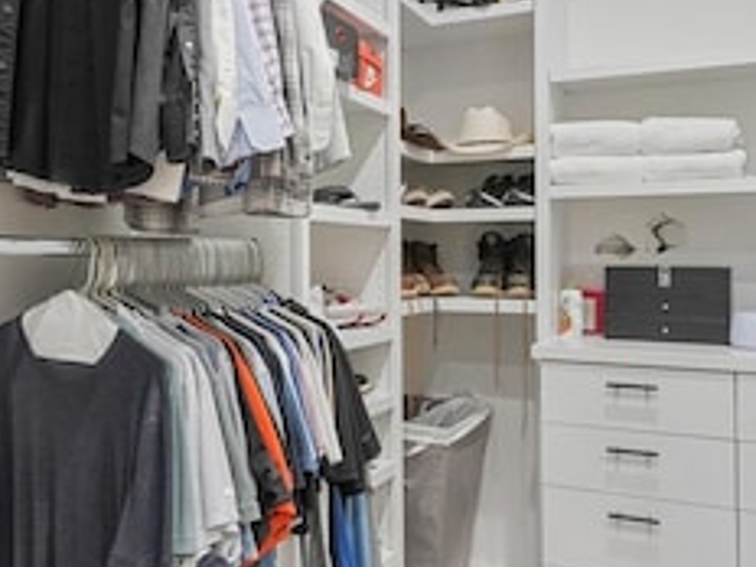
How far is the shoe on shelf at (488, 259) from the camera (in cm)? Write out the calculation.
Opposite edges: (492, 229), (486, 295)
Physical size ≈ 22.1 cm
Apparent size = √((492 − 486)² + (295 − 229)²) = 66 px
Focal length ≈ 870 px
Distance from the camera = focal length × physical size ÷ apparent size = 870 × 22.1 ÷ 66 = 291.3 cm
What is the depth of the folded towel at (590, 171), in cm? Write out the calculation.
Opposite edges: (549, 172), (642, 170)
Physical size ≈ 26.4 cm
Apparent size = √((642 − 549)² + (172 − 170)²) = 93 px
Distance from the camera = focal length × physical size ÷ apparent size = 870 × 26.4 ÷ 93 = 247.0 cm
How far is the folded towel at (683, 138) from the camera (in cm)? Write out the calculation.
Opposite edges: (638, 135), (741, 135)
Physical size ≈ 28.2 cm
Apparent size = 741 − 638 = 103 px
Distance from the camera = focal length × physical size ÷ apparent size = 870 × 28.2 ÷ 103 = 238.2 cm
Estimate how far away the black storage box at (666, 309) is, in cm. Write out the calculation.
Opposite edges: (602, 303), (732, 305)
Physical size ≈ 36.4 cm
Apparent size = √((732 − 602)² + (305 − 303)²) = 130 px
Distance from the camera = focal length × physical size ÷ apparent size = 870 × 36.4 ÷ 130 = 243.6 cm
